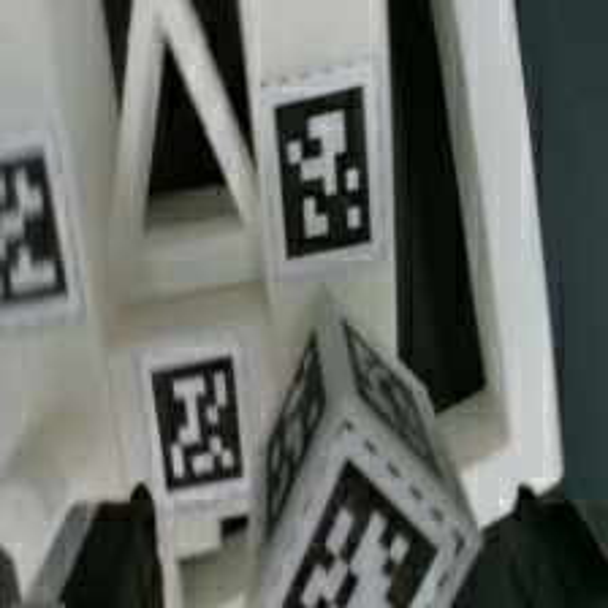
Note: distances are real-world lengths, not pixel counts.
Measure the spot at pixel (183, 218) to the spot at pixel (185, 280), straight line. Tell me briefly. Looks like 13 millimetres.
Is the camera more than 200 millimetres away from the spot at pixel (183, 218)? No.
What is the direct line distance between the spot at pixel (343, 465) and the spot at pixel (375, 511)? Tell me briefly. Best guess: 8 millimetres.
Estimate how far from the lens the spot at pixel (185, 280) is. Tell me briefly. Roughly 108 millimetres.
Measure the straight-line distance from the spot at pixel (23, 565) to the spot at pixel (337, 120). Answer in a sentence. It's about 88 millimetres.
